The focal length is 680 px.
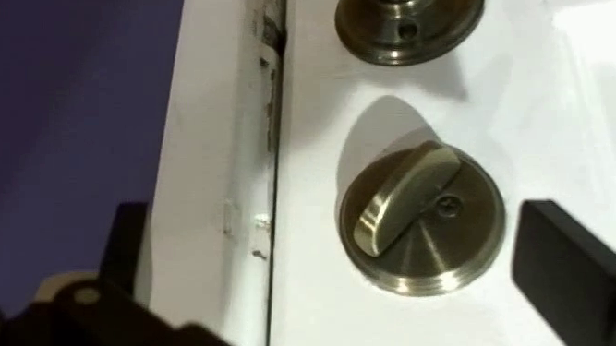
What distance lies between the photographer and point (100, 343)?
0.328ft

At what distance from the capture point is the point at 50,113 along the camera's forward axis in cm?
38.1

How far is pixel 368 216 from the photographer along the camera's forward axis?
265 millimetres

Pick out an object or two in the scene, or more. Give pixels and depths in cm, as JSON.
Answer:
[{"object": "lock", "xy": [456, 240], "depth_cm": 26.7}]

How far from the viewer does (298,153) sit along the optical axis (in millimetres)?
317

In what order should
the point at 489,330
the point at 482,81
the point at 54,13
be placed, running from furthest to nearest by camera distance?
1. the point at 54,13
2. the point at 482,81
3. the point at 489,330

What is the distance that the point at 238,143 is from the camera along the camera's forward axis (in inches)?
12.10

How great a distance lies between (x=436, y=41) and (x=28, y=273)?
22.8cm

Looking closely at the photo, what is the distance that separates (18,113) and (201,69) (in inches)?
5.30

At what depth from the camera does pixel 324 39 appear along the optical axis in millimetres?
349

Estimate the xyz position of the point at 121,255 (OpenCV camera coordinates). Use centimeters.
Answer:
(-3.6, 1.6, 12.7)

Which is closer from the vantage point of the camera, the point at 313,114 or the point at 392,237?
the point at 392,237

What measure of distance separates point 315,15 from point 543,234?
22.8 cm

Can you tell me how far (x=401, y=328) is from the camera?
0.864 ft

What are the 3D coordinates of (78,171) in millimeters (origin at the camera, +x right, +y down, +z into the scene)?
(-124, -1, 352)

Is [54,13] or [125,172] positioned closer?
[125,172]

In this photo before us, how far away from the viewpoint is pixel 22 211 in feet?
1.143

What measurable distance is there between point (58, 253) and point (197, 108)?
0.102 metres
